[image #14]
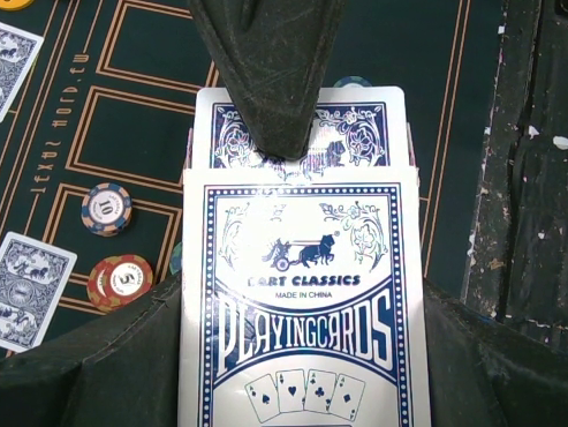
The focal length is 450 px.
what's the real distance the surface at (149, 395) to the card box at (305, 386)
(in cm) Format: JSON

{"value_cm": 4}

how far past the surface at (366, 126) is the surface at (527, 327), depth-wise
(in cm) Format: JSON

{"value_cm": 24}

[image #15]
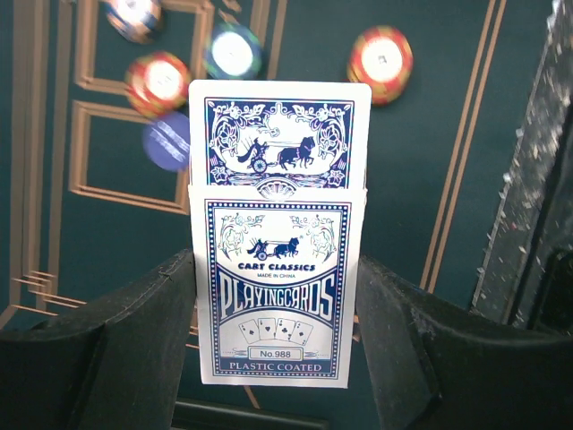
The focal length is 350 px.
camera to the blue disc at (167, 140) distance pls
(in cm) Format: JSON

{"value_cm": 29}

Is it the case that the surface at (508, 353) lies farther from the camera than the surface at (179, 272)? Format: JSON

{"value": false}

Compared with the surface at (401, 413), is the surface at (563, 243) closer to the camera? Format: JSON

{"value": false}

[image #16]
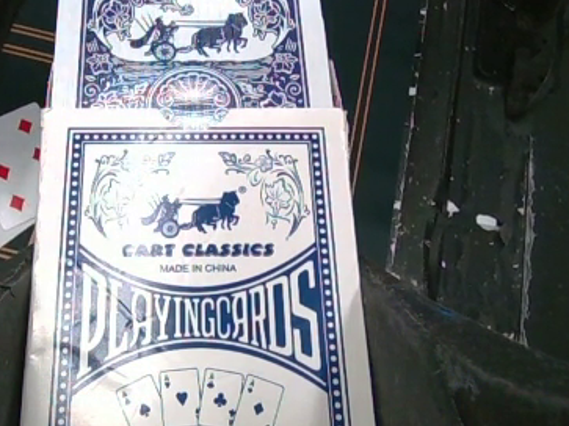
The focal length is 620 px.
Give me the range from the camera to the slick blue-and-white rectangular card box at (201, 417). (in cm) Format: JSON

{"value_cm": 11}

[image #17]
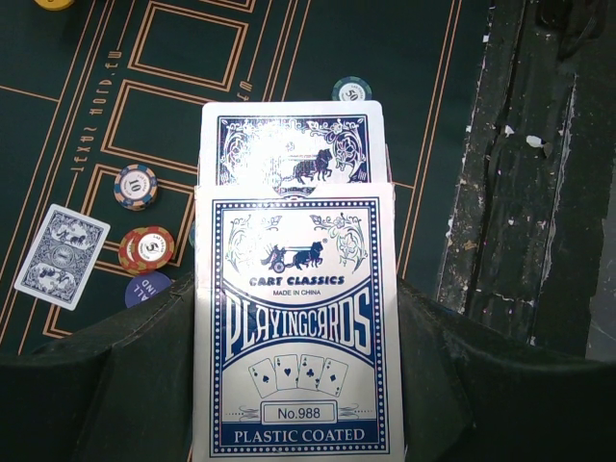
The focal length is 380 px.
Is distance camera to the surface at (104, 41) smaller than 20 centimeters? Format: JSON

{"value": false}

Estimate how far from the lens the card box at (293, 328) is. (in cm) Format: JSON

{"value_cm": 12}

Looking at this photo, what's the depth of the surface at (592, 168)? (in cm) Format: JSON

{"value_cm": 39}

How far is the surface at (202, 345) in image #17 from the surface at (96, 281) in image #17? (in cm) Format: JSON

{"value_cm": 33}

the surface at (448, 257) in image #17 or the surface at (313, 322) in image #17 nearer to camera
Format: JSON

{"value": "surface at (313, 322) in image #17"}

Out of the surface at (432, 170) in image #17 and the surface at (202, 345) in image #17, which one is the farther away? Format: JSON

{"value": "surface at (432, 170) in image #17"}

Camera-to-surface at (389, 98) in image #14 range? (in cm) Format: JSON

{"value_cm": 13}

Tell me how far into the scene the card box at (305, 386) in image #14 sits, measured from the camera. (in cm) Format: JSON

{"value_cm": 11}

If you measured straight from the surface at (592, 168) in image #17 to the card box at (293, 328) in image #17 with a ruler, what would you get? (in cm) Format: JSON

{"value_cm": 42}

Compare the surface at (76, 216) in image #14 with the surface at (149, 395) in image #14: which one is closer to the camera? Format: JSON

{"value": "surface at (149, 395) in image #14"}

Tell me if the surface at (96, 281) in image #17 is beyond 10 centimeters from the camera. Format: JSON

{"value": true}

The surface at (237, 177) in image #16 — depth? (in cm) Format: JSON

{"value_cm": 13}

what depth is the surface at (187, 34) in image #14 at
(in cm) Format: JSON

{"value_cm": 42}

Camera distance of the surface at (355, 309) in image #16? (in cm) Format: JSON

{"value_cm": 12}

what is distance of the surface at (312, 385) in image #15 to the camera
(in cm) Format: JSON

{"value_cm": 15}

